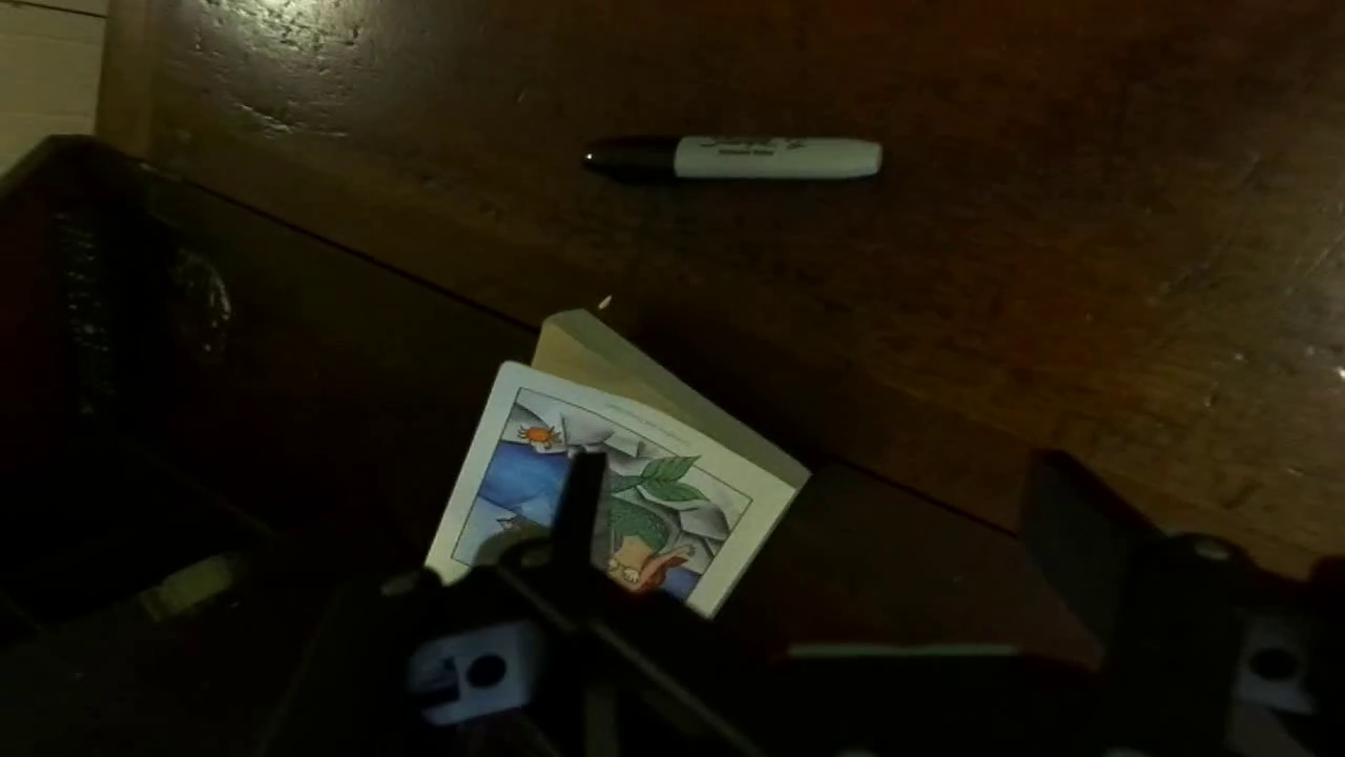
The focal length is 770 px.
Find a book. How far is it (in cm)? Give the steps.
Position in the image: (702, 485)
Edges: (480, 422), (730, 591)
Apparent span = sqrt((730 - 480)^2 + (591 - 422)^2) = 302 px
True span ≈ 13.5 cm
Depth = focal length * true span / apparent span = 770 * 13.5 / 302 = 34.4 cm
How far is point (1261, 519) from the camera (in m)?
0.296
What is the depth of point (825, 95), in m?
0.333
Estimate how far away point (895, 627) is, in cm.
37.3
